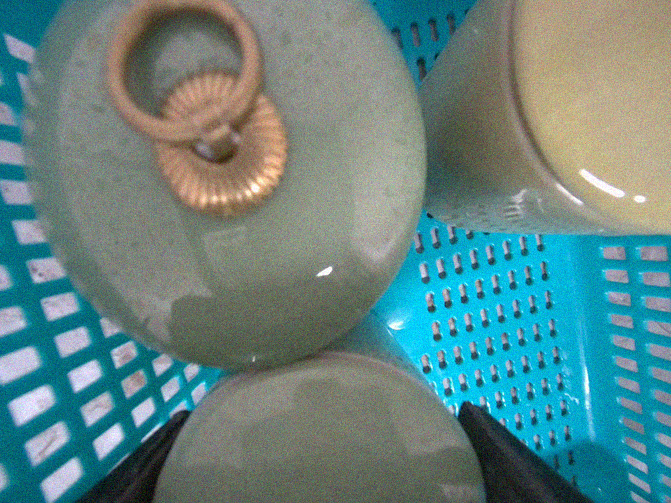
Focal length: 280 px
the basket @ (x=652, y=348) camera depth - 0.130 m.
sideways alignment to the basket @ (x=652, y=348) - Right: 0.148 m.
